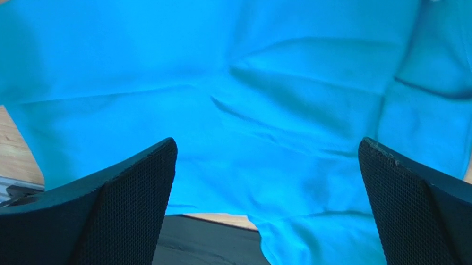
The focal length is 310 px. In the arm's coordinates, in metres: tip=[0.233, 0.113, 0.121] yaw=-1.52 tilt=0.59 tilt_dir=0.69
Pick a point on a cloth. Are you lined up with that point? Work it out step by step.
Cloth: pixel (262, 46)
Spot straight below the gripper: (321, 71)
Error right in the picture ≈ -0.050 m
Error up in the picture ≈ 0.017 m
Picture right, in the arm's axes = (cos(yaw), sin(yaw)) = (cos(-1.52), sin(-1.52)) = (0.051, -0.999)
Picture up, in the arm's axes = (-sin(yaw), cos(yaw)) = (0.999, 0.051)
Move = error right × picture right + error up × picture up = -0.050 × (0.051, -0.999) + 0.017 × (0.999, 0.051) = (0.014, 0.051) m
New position = tip + move = (0.233, 0.113) + (0.014, 0.051) = (0.247, 0.164) m
Length of the move = √(0.014² + 0.051²) = 0.053 m
Lined up (within 0.02 m)? 0.053 ≥ 0.02, so no
